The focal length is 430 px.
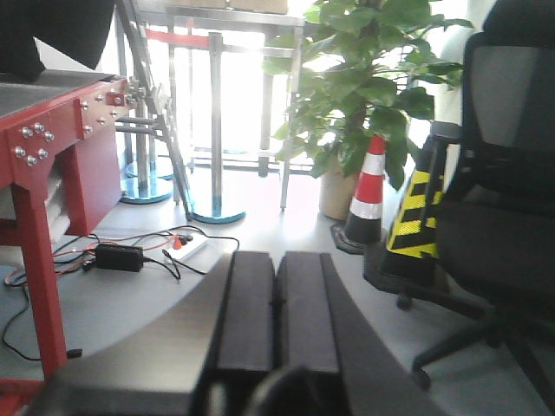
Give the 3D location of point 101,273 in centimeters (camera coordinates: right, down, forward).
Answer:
(-63.6, 33.0, 164.2)

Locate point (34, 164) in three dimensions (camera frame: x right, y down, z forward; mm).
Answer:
(-407, -39, 752)

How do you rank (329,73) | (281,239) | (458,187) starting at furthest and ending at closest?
(281,239) → (329,73) → (458,187)

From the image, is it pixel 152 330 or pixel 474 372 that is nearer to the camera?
pixel 152 330

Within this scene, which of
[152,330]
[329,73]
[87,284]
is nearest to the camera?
[152,330]

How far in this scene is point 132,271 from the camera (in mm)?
1662

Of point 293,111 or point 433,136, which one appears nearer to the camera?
point 433,136

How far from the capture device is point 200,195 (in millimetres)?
2288

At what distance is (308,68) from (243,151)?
0.825 meters

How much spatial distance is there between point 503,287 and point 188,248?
118.9 cm

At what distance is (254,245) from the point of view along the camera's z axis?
1.886 metres

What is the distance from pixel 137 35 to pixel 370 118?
96.6cm

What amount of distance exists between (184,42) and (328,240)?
1.074 meters

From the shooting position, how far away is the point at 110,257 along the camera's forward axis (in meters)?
1.658

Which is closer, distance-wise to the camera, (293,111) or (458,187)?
(458,187)

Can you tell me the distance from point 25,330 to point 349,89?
55.04 inches

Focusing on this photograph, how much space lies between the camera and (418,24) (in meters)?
1.581

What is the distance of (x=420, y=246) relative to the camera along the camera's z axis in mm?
1600

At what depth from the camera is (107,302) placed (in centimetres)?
148.0

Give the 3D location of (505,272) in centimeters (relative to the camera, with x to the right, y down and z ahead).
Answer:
(52.6, 19.1, 96.4)

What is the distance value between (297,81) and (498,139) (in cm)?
89.4

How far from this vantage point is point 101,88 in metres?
1.028

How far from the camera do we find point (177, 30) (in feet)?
6.437
